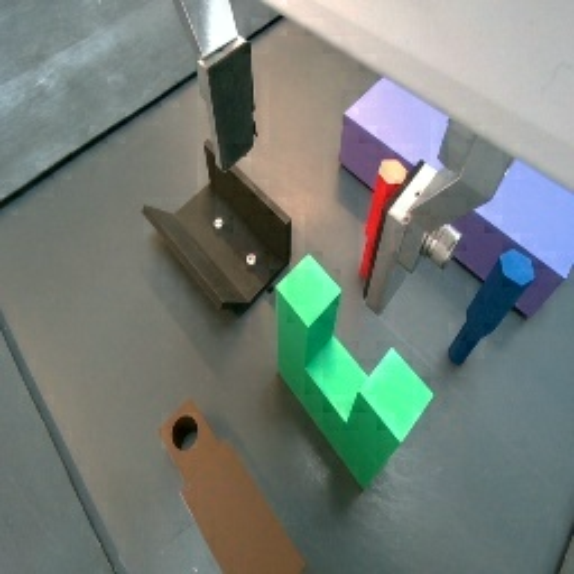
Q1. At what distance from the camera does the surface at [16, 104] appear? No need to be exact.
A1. 40 cm.

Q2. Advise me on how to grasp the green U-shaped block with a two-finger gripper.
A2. Close the fingers on opposite flat sides of one of its upright arms, keeping it level as you lift.

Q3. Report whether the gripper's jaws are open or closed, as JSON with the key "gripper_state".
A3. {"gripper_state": "open"}

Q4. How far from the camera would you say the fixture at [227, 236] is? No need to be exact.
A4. 36 cm.

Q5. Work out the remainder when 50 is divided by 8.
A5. The remainder is 2, since 8 times 6 is 48.

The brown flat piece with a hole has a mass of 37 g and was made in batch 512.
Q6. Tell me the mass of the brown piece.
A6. 37 g

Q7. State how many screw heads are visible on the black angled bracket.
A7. Two

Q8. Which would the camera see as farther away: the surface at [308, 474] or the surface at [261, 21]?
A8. The surface at [261, 21].

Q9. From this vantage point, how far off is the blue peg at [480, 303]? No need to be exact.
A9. 26 cm.

